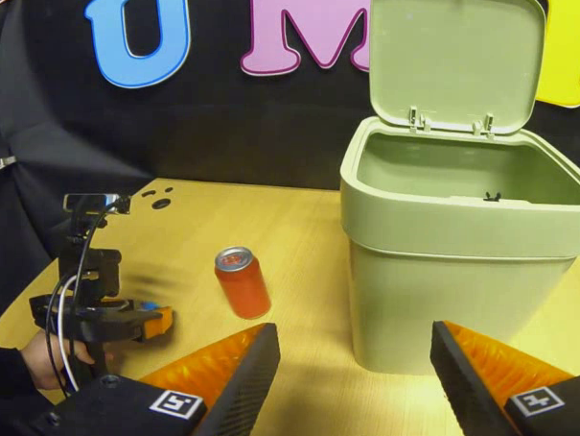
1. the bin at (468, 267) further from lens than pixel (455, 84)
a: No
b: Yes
a: No
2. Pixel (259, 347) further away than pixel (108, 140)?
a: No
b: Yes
a: No
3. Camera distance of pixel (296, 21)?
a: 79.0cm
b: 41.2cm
b: 41.2cm
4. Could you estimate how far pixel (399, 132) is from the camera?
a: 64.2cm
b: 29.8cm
b: 29.8cm
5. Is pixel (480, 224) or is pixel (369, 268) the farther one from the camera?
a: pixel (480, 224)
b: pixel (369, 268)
b: pixel (369, 268)
